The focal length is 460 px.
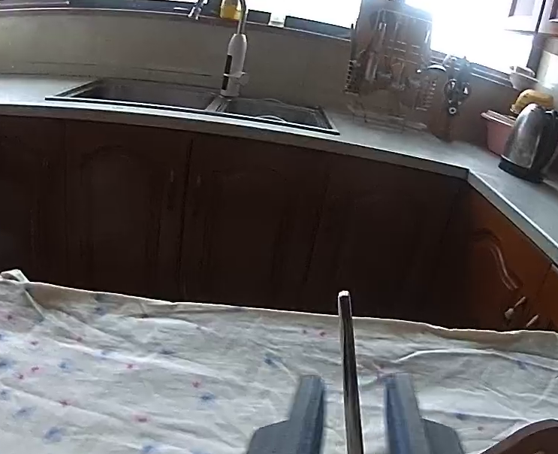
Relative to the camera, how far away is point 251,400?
1.217 feet

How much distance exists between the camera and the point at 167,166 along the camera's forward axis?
1.133 metres

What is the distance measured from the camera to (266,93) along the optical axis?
1.577m

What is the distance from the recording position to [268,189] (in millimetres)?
1163

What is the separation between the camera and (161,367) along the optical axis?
0.387 m

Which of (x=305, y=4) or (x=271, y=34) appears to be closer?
(x=271, y=34)

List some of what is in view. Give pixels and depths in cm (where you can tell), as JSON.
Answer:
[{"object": "kettle", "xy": [530, 134], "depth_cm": 116.9}, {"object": "cloth-covered table", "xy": [72, 416], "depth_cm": 31.9}, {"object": "sink", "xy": [192, 97], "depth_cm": 143.6}, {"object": "thin metal utensil handle", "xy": [351, 401]}]

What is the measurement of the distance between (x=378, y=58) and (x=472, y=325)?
2.860 ft

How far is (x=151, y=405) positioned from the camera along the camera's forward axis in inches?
13.66

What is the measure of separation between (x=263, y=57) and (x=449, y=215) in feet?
2.748

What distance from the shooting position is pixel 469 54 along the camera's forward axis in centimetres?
170.6

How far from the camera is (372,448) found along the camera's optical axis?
331 mm

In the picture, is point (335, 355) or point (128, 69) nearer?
point (335, 355)

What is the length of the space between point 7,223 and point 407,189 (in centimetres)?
111.4

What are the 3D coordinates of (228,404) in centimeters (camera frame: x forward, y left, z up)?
(36.3, 4.5, -14.5)

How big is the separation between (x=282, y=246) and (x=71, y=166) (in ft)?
1.979

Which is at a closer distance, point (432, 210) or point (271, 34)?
point (432, 210)

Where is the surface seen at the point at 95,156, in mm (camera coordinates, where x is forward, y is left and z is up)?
(1112, 472, 184)
